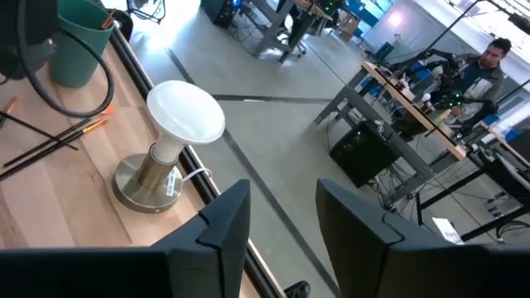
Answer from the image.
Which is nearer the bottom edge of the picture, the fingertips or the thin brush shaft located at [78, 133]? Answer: The fingertips
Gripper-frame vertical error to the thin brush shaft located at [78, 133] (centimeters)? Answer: Down by 6.5 centimeters
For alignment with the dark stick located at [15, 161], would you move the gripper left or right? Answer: Left
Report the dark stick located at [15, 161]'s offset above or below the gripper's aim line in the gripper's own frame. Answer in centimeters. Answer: Down by 7.5 centimeters
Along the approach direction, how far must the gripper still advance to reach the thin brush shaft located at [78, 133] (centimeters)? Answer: About 28.0 centimeters
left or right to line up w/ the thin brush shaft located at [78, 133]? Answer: Left
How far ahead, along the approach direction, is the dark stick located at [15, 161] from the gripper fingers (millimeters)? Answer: About 203 millimeters
